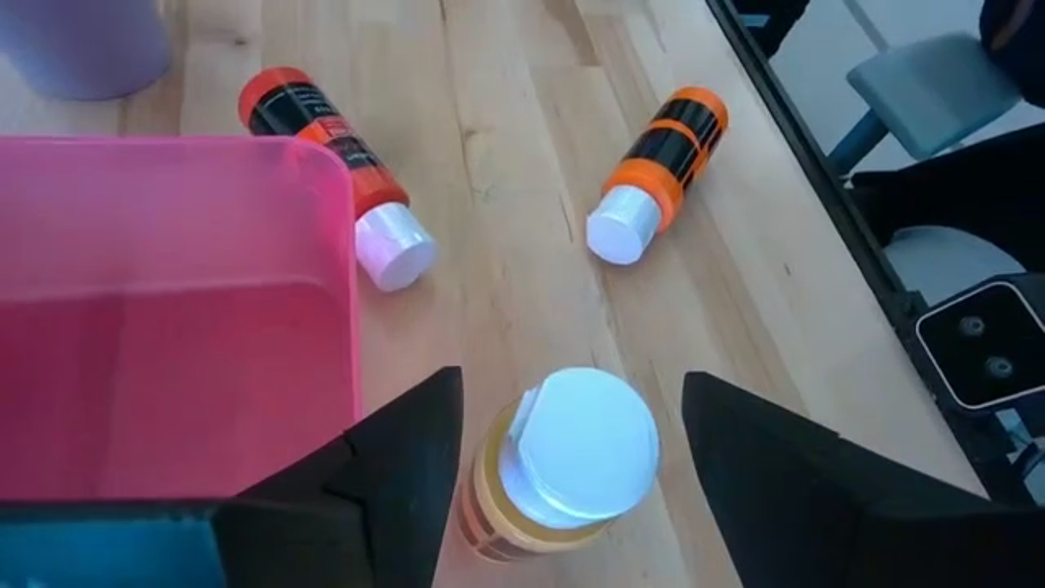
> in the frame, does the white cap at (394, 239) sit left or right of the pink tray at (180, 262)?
right
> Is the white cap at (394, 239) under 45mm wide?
yes
